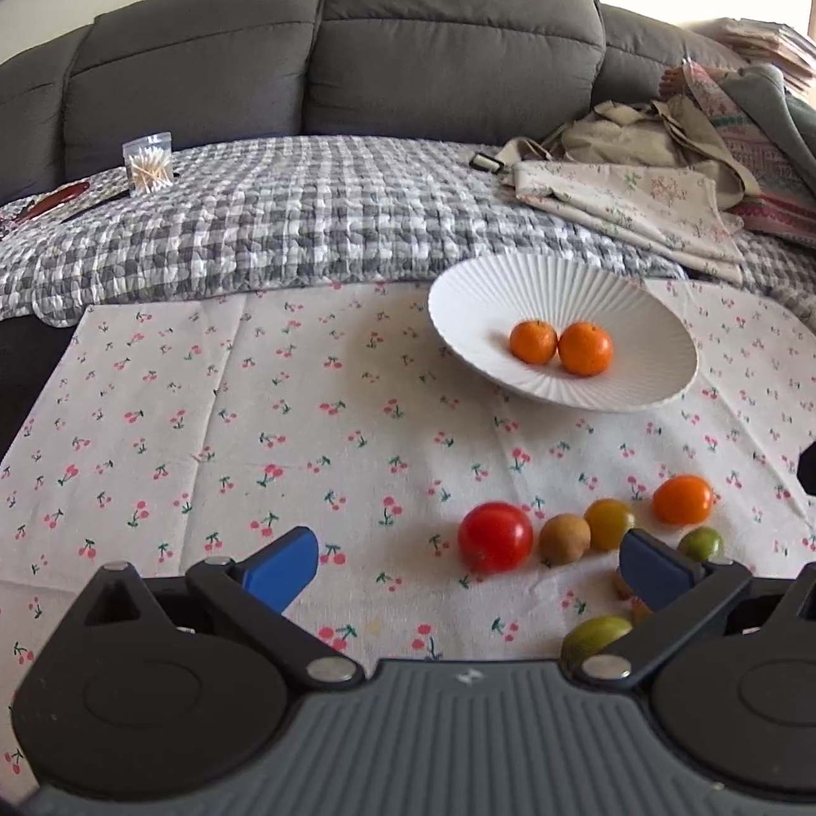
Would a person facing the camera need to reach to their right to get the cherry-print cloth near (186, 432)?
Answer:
Yes
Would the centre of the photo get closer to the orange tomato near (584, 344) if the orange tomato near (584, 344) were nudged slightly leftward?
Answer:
Yes
